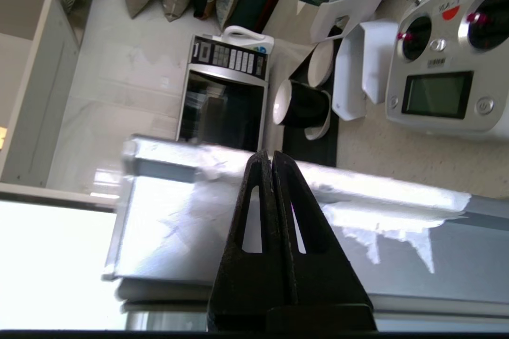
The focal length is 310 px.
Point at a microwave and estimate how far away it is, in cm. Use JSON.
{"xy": [225, 87], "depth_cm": 98.8}
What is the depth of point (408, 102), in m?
0.35
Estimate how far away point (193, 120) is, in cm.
93.5
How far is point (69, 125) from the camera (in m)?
1.28
